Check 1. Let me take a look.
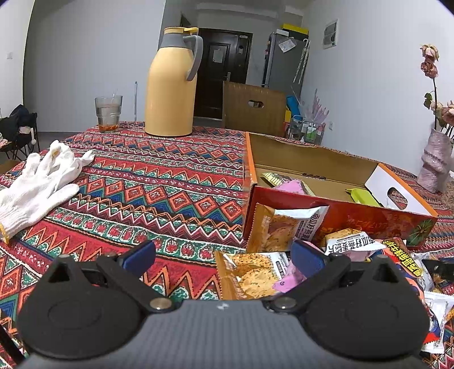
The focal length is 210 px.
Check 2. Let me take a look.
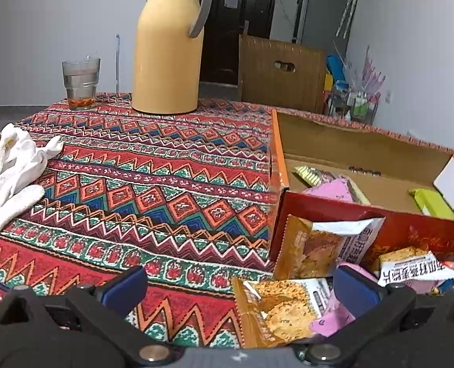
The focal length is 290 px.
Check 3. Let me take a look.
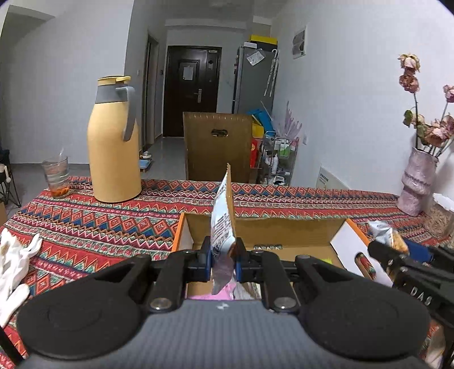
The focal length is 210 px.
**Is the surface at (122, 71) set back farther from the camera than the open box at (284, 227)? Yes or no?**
yes

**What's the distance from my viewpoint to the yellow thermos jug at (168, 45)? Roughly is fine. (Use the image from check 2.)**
approximately 491 millimeters

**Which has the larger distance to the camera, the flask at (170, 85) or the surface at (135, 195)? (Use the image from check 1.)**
the flask at (170, 85)

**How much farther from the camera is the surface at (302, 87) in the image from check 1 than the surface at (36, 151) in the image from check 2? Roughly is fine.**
2329 millimeters

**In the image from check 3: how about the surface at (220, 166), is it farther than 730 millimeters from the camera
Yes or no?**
yes

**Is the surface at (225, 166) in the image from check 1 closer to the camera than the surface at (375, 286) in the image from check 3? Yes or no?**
no

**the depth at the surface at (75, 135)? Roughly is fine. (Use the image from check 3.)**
approximately 2329 millimeters

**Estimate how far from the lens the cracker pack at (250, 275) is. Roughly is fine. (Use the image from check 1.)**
approximately 170 millimeters

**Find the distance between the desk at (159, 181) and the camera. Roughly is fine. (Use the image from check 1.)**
approximately 327 millimeters

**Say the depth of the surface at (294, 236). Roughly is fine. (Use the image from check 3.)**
approximately 388 millimeters

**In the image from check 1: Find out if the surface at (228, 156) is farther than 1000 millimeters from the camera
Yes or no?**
no

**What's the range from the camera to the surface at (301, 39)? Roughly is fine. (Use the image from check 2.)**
approximately 2671 millimeters

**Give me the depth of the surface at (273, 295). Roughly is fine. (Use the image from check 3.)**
approximately 65 millimeters

